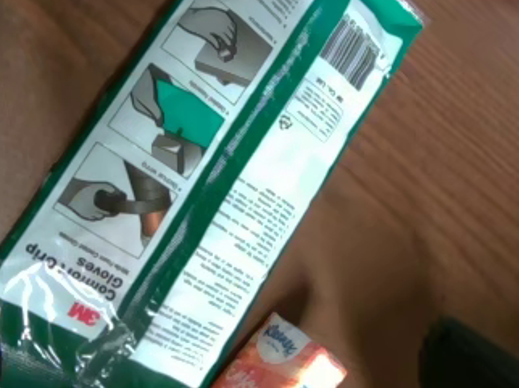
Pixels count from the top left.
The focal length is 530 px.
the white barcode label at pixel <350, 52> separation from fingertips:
24.6 cm.
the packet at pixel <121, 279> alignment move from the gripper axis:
Left: 4.6 cm, down: 10.0 cm.
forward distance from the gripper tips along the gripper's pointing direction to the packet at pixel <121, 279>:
14.0 cm.
